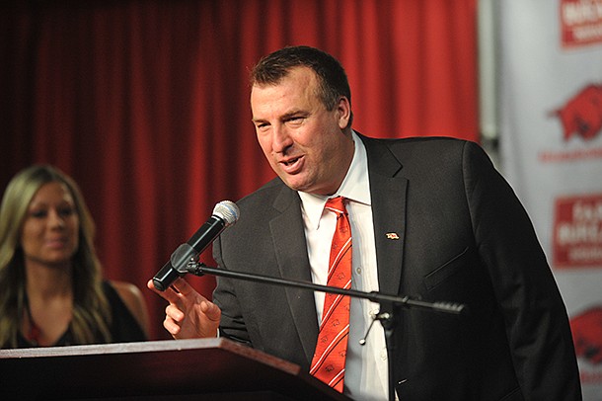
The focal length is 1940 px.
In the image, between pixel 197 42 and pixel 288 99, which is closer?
pixel 288 99

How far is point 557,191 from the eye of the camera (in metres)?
8.67

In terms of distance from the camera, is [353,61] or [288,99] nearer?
[288,99]

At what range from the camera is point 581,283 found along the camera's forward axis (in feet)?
28.0

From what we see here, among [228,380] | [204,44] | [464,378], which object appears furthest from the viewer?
[204,44]

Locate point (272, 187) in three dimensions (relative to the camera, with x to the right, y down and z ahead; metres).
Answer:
(-0.09, -0.04, 5.95)

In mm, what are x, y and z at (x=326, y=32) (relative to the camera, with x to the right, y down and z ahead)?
(133, -890, 10258)

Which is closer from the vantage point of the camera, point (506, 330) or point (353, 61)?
point (506, 330)

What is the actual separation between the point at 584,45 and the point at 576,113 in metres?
0.30

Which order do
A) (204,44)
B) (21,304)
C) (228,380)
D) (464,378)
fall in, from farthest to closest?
(204,44)
(21,304)
(464,378)
(228,380)

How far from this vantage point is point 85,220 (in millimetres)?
9148

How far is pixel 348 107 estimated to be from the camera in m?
5.73

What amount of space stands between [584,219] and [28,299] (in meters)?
2.59

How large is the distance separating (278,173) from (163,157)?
5.58m

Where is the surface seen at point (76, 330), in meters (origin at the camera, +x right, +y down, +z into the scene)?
(-1.01, 0.58, 8.70)

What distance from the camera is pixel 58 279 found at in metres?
9.07

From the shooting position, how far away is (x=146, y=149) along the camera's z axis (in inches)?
431

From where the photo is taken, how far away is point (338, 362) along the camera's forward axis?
201 inches

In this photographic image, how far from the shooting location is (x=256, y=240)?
567 centimetres

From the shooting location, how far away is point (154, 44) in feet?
36.1

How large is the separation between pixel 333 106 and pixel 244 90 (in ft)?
16.5

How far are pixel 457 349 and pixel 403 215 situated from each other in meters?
0.42

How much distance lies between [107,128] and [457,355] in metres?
6.26
